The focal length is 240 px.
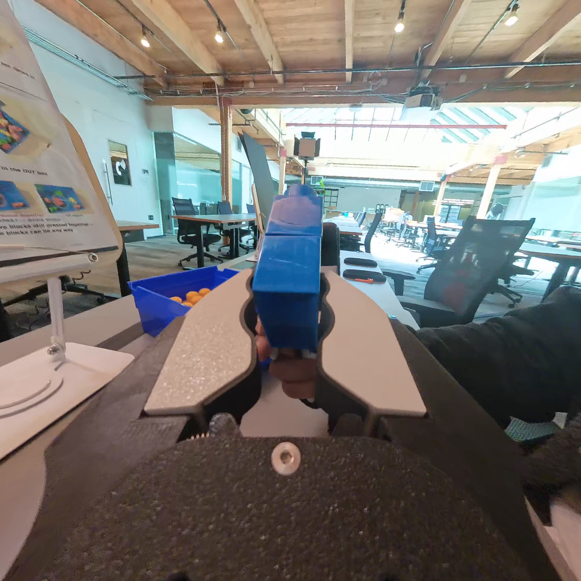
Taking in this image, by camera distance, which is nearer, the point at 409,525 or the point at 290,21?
the point at 409,525

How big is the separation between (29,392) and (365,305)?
0.426 meters

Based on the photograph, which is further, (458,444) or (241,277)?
(241,277)

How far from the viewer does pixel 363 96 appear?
437.1 centimetres

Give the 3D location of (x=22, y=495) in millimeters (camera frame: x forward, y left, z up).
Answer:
(212, 233, -178)

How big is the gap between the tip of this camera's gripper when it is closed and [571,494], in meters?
0.373

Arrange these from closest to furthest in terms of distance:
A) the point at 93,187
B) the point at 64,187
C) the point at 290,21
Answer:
the point at 64,187
the point at 93,187
the point at 290,21

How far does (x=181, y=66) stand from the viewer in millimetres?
4710

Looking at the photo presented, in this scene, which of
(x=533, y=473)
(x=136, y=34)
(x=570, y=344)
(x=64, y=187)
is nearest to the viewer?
(x=533, y=473)

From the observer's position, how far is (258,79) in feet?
15.558

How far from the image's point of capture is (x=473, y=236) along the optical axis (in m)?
1.143

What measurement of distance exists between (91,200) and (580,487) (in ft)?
2.258

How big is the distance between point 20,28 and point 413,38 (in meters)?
4.925

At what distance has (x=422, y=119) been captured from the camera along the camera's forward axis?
4391 millimetres

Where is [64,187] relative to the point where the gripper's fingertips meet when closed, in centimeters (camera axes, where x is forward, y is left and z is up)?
(19.2, 31.0, 13.2)

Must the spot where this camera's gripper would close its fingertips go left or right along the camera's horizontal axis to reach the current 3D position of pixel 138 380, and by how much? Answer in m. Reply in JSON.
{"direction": "left", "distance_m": 0.041}

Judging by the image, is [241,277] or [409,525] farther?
[241,277]

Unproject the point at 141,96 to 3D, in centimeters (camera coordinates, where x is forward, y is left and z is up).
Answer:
(498.0, 305.1, 397.2)

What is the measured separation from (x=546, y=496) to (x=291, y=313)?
0.366 metres

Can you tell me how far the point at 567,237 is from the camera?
14.681 feet

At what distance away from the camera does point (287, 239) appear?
0.427 ft

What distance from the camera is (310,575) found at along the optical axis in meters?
0.036

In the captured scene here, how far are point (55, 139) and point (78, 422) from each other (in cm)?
46.0

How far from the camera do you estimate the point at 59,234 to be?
0.319 meters

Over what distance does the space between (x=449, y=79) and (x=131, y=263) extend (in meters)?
5.821

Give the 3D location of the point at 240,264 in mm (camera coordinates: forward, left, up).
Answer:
(1162, 239, 123)

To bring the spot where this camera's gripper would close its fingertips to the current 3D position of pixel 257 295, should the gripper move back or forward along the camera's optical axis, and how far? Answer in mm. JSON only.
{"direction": "back", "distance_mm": 31}
